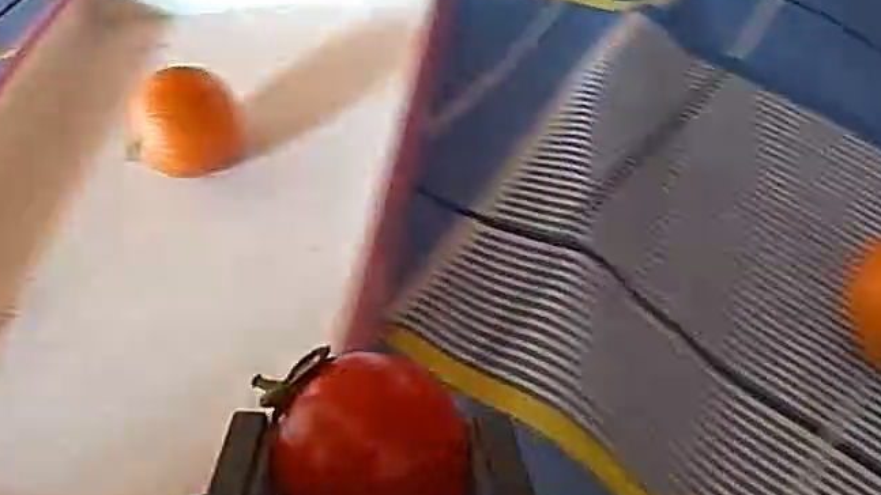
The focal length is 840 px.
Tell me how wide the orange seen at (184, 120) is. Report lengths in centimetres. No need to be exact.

4 centimetres

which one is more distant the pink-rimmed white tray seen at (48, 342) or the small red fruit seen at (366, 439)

The pink-rimmed white tray

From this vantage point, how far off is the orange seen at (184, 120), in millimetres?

278 millimetres

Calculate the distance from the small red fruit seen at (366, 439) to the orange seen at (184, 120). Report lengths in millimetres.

190 millimetres

